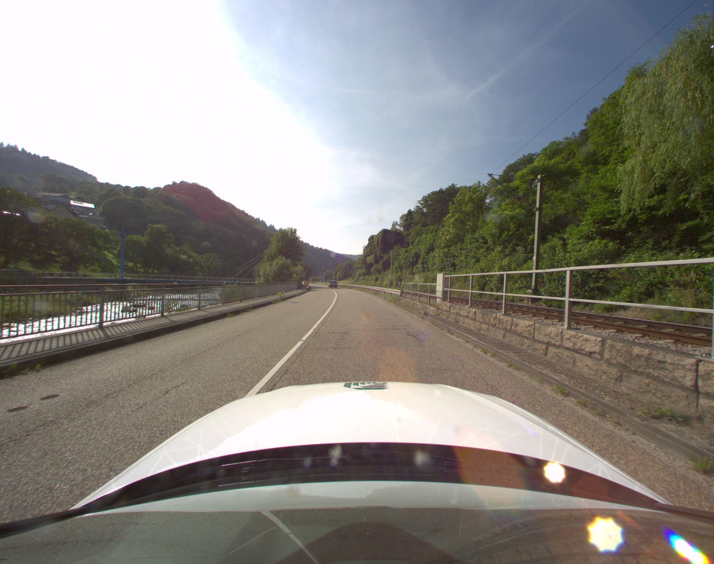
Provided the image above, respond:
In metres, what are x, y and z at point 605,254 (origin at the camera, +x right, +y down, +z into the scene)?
(10.92, -1.16, 11.98)

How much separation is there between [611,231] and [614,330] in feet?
35.2

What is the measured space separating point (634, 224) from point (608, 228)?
39.7 inches

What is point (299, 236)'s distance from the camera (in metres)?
72.5

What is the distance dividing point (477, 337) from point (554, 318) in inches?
171

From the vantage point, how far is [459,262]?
32.9m

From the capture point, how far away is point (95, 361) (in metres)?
5.18

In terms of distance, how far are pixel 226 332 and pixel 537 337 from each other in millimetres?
8199

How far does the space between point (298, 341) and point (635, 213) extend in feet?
54.9

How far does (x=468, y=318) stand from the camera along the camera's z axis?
834cm

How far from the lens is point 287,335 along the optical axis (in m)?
7.75

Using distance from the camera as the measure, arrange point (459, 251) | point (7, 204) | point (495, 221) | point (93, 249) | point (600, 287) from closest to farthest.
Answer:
point (600, 287) → point (495, 221) → point (459, 251) → point (7, 204) → point (93, 249)

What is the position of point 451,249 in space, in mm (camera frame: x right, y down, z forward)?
(11849, -4108, 35576)

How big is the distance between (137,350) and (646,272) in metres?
16.4

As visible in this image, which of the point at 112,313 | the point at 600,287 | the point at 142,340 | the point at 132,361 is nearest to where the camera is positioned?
the point at 132,361

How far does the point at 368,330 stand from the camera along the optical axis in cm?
848

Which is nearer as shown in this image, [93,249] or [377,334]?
[377,334]

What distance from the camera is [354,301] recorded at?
20388 millimetres

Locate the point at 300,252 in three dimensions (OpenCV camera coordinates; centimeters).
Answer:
(-1550, -698, 6727)

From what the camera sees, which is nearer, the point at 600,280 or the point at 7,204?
the point at 600,280

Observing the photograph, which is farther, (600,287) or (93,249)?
(93,249)

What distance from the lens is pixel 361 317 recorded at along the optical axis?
38.1 ft

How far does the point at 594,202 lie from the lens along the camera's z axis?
16.5 metres
